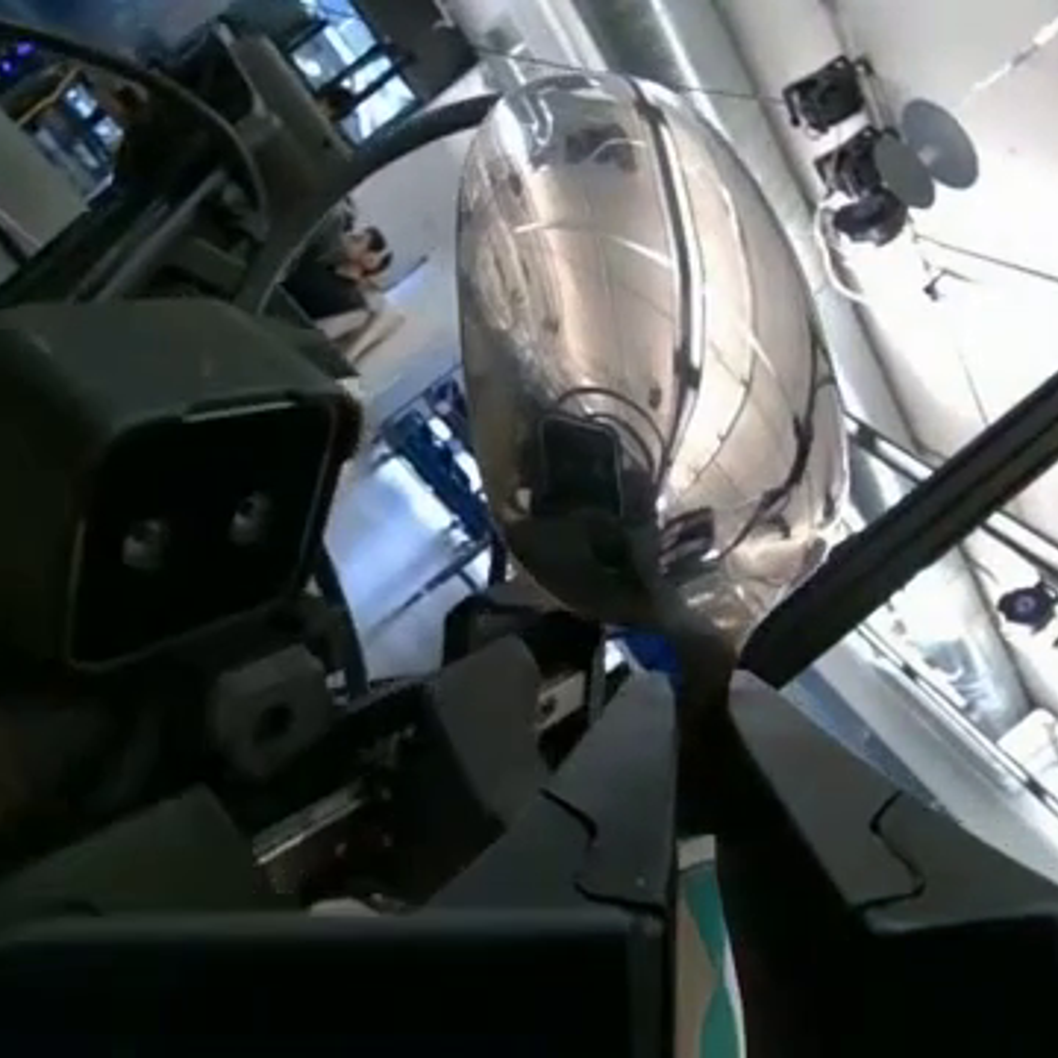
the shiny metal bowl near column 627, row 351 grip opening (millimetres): 42
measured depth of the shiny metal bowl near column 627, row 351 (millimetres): 105
